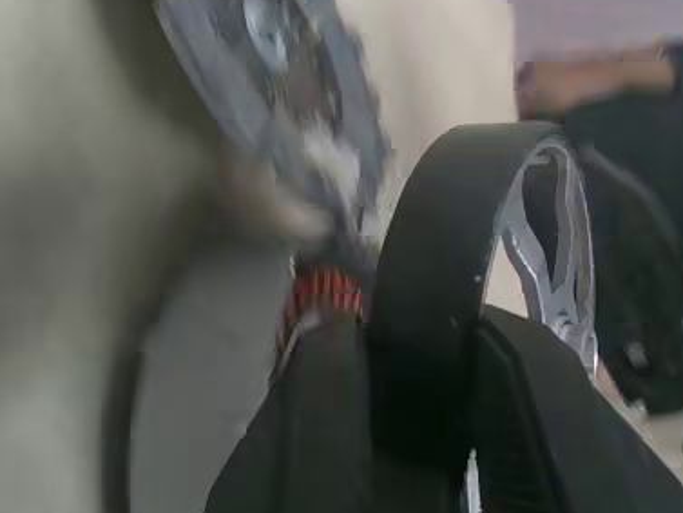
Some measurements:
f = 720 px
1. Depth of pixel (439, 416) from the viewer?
86 millimeters
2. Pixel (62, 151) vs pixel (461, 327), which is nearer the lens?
pixel (461, 327)
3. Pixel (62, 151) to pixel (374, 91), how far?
137 millimeters
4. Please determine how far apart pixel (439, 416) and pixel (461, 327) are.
11 millimeters
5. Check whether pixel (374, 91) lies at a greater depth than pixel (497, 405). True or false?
true
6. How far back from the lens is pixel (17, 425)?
111 millimeters
